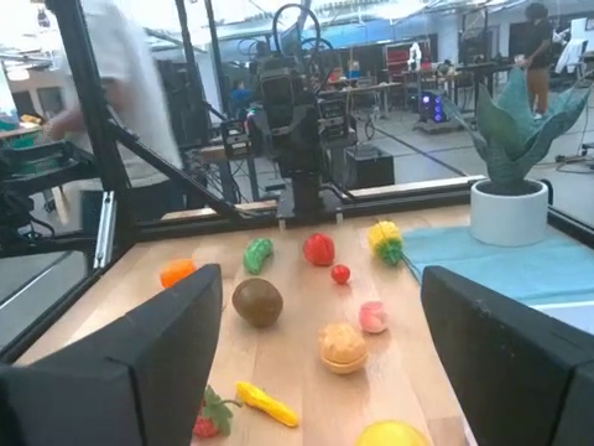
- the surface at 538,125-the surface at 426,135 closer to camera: surface at 538,125
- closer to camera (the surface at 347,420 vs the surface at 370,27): surface at 347,420
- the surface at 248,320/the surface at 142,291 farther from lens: surface at 142,291
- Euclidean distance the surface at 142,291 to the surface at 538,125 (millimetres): 588
